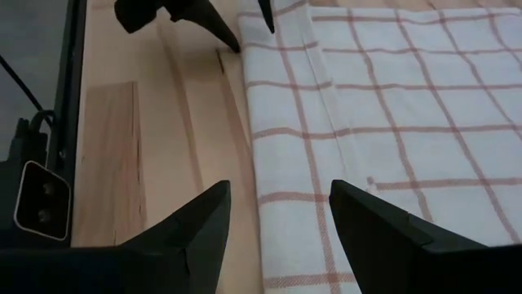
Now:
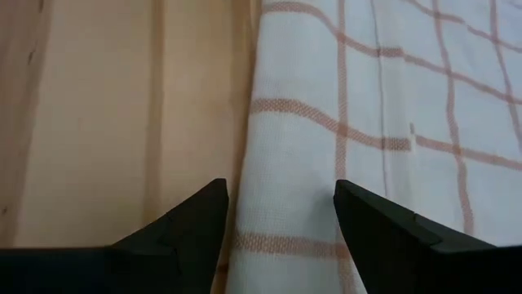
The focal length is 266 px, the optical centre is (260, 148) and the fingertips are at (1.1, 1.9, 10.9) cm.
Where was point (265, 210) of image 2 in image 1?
[276, 260]
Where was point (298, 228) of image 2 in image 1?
[298, 269]
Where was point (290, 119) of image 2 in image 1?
[280, 204]
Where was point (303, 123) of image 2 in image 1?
[289, 204]
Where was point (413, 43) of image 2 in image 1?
[361, 117]
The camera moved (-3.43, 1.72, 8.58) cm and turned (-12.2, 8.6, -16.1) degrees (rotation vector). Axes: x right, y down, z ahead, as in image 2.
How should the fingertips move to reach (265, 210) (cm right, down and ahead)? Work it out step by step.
Same point in image 1: (276, 260)
Lens distortion: small
With the camera's turn undone = (276, 260) rotated by (12.2, -8.6, 16.1) degrees = (214, 194)
Shift in x = 214 - 265 = -51 px
Pixels from centre = 214 - 260 = -46 px
Depth = (focal length × move right - pixels from centre × move ahead) / shift = (266 × (-3.43) - (-46) × 8.58) / (-51) = (-912.38 - (-394.68)) / (-51) = -517.7 / (-51) = 10.2 cm
Right of the camera = (x - centre x) × depth / focal length = (265 - 260) × 10.2 / 266 = 0.2 cm
Down from the camera = (y - centre y) × depth / focal length = (210 - 148) × 10.2 / 266 = 2.4 cm
Offset = (right, down, depth) - fingertips = (0.2, 2.4, 10.2) - (1.1, 1.9, 10.9) = (-0.9, 0.5, -0.7) cm
If I closed now, would that point be between the fingertips? yes
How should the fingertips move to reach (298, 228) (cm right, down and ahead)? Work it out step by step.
Same point in image 1: (298, 269)
Lens distortion: small
With the camera's turn undone = (298, 269) rotated by (12.2, -8.6, 16.1) degrees = (232, 206)
Shift in x = 232 - 298 = -66 px
Pixels from centre = 232 - 260 = -28 px
Depth = (focal length × move right - pixels from centre × move ahead) / shift = (266 × (-3.43) - (-28) × 8.58) / (-66) = (-912.38 - (-240.24)) / (-66) = -672.14 / (-66) = 10.2 cm
Right of the camera = (x - centre x) × depth / focal length = (298 - 260) × 10.2 / 266 = 1.5 cm
Down from the camera = (y - centre y) × depth / focal length = (228 - 148) × 10.2 / 266 = 3.1 cm
Offset = (right, down, depth) - fingertips = (1.5, 3.1, 10.2) - (1.1, 1.9, 10.9) = (0.4, 1.2, -0.7) cm
If I closed now, would that point be between the fingertips? yes
